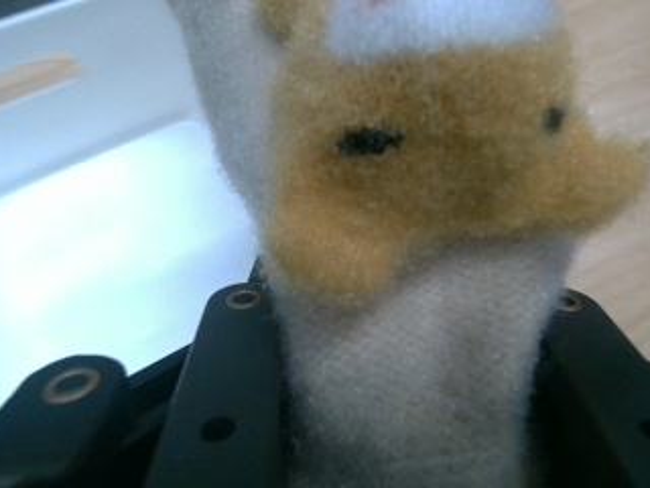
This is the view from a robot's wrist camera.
how about pixel <409, 352>, is it farther than 100mm from the camera
(yes/no) -> no
What's the depth of the white bin located at <72, 204> in this frame, in millimetres? -> From the look of it, the white bin located at <72, 204> is 279mm from the camera.
How far is it from the white bin located at <72, 204> over to pixel <409, 352>, in millimetres? -> Measured point to point, the white bin located at <72, 204> and pixel <409, 352> are 277mm apart.
Give the depth of pixel <344, 340> relative to the camera. Report lengths in millimetres. -> In camera coordinates, pixel <344, 340> has a depth of 65mm.
Pixel <187, 285> is how far from the camera, in millimetres? -> Looking through the camera, pixel <187, 285> is about 256mm away.
pixel <177, 279> vs pixel <254, 354>, which is further away -> From the camera's viewpoint, the farther of pixel <177, 279> and pixel <254, 354> is pixel <177, 279>.
